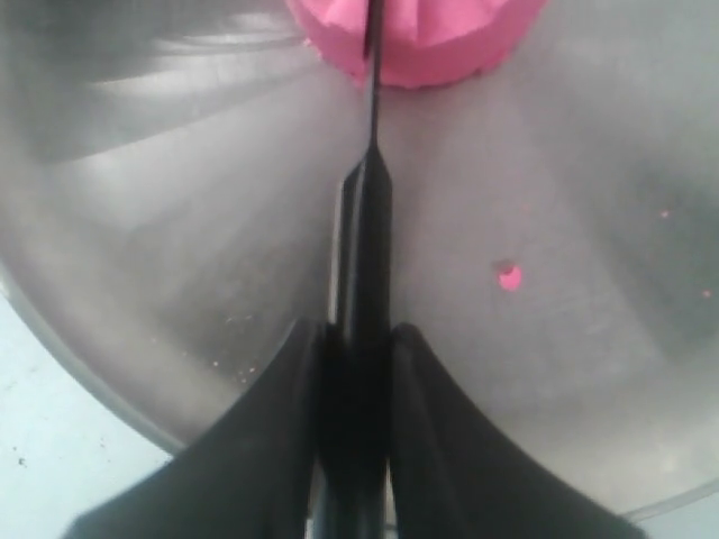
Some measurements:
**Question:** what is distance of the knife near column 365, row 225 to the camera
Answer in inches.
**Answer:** Depth: 4.7 inches.

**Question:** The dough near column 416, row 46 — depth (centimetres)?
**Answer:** Roughly 11.9 centimetres.

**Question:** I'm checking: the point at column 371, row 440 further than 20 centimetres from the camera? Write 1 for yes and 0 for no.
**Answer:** 0

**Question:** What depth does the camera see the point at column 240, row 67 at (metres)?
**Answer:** Its depth is about 0.150 metres.

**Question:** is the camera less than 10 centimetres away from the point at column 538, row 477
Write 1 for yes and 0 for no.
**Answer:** 1

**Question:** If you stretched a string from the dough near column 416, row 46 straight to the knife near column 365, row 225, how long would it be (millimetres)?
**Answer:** Looks like 40 millimetres.

